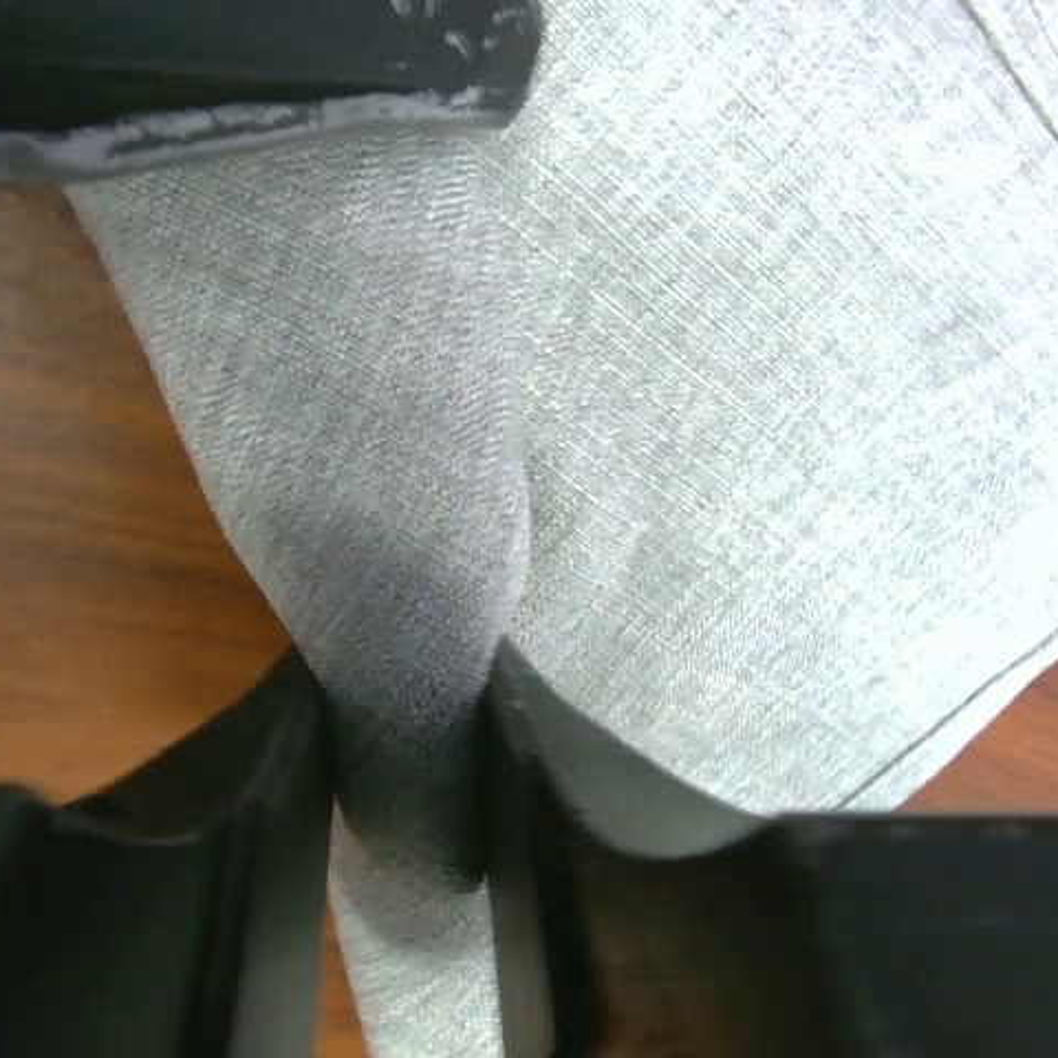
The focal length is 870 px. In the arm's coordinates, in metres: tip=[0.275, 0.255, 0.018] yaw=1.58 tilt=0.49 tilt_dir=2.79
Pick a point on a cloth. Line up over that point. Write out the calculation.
Cloth: pixel (688, 384)
Going straight down, the gripper lands at: (406, 647)
Gap right in the image ≈ 0.050 m
Gap up in the image ≈ 0.042 m
Image right, in the arm's axes = (cos(yaw), sin(yaw)) = (cos(1.58), sin(1.58)) = (-0.009, 1.000)
Image up, in the arm's axes = (-sin(yaw), cos(yaw)) = (-1.000, -0.009)
Move = gap right × image right + gap up × image up = 0.050 × (-0.009, 1.000) + 0.042 × (-1.000, -0.009) = (-0.042, 0.050) m
Target = tip + move = (0.275, 0.255) + (-0.042, 0.050) = (0.233, 0.305) m
Distance to move = √((-0.042)² + 0.050²) = 0.065 m
Already lined up (within 0.02 m)? 0.065 ≥ 0.02, so no
